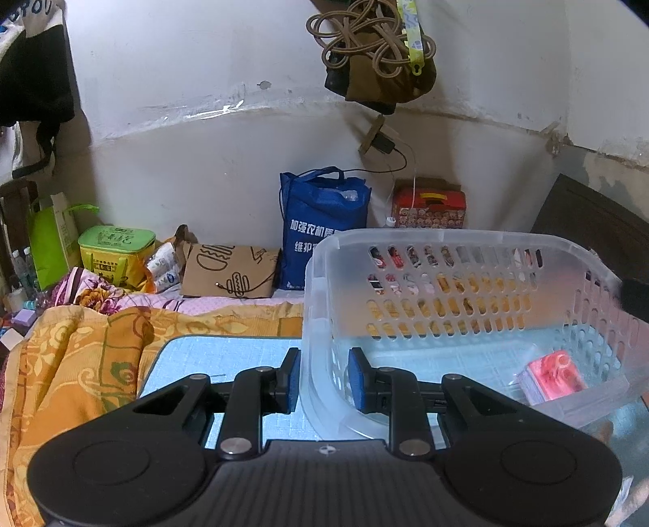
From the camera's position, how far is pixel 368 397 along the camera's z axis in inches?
4.04

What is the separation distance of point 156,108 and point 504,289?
0.988m

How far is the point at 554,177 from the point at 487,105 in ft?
1.543

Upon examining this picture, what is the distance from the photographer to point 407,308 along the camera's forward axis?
26.9 centimetres

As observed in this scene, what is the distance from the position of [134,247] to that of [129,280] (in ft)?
0.355

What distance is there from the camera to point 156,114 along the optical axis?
0.711m

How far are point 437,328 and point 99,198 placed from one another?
110.1cm

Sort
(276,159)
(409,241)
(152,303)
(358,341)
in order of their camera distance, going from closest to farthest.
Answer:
(409,241)
(358,341)
(152,303)
(276,159)

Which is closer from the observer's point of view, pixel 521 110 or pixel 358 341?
pixel 358 341

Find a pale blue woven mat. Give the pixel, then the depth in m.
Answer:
[227,355], 0.304 m

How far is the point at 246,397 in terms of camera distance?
0.272 ft

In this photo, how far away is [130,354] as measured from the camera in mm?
574

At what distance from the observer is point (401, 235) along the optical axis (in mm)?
244

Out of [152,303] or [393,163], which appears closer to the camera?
[152,303]

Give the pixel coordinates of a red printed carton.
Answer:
(430, 209)

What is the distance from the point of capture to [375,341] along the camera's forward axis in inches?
10.90

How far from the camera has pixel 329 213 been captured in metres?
0.815

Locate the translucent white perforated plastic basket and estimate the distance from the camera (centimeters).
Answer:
(458, 243), 24.3 centimeters

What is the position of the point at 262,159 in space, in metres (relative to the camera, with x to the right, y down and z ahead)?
(-0.185, -0.388, 0.843)

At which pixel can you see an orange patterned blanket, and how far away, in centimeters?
(76, 364), 47.8 centimeters

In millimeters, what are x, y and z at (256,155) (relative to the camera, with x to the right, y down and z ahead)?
(-202, -400, 834)
